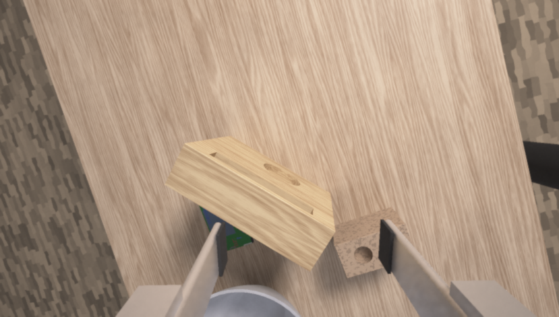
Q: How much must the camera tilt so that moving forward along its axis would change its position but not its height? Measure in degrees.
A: 79
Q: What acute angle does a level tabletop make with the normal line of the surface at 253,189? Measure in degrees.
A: 89
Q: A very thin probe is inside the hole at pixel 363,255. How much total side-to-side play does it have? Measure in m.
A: 0.019
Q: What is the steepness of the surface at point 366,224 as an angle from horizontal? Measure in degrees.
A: 90
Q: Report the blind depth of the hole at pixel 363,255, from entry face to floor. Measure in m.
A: 0.011
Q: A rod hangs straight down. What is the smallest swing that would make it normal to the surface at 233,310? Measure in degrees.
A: 57
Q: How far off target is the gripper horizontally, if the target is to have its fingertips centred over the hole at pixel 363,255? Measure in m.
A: 0.094
